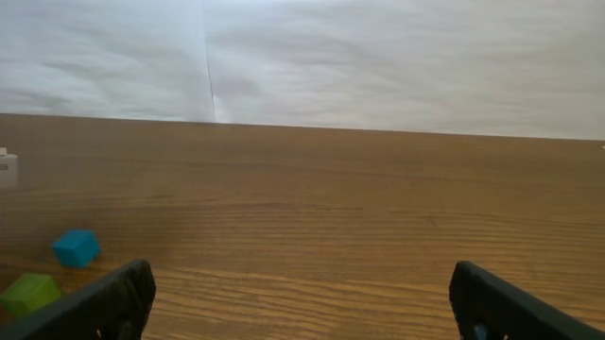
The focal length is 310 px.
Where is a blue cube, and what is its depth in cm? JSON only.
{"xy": [77, 247], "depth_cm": 30.8}
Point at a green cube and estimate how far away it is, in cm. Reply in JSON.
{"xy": [30, 293], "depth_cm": 25.9}
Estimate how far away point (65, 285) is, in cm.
29.7
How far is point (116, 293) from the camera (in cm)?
8.1
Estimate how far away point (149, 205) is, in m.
0.408
